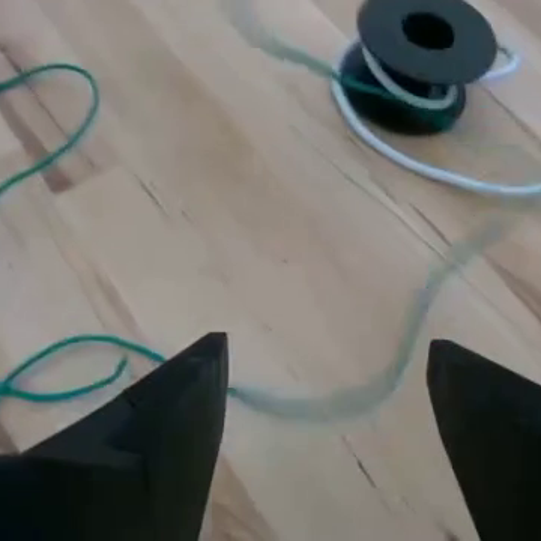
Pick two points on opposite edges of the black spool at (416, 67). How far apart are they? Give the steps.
True span ≈ 7.4 cm
Edges: (340, 67), (490, 67)
Span in pixels = 490 - 340 = 150 px
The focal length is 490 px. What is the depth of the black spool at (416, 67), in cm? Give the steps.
Distance = focal length · true span / span in pixels = 490 · 7.4 / 150 = 24.2 cm
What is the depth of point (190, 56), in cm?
25.2
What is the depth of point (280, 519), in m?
0.168
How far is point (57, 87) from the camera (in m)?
0.235
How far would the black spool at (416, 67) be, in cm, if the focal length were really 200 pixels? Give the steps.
Distance = focal length · true span / span in pixels = 200 · 7.4 / 150 = 9.9 cm
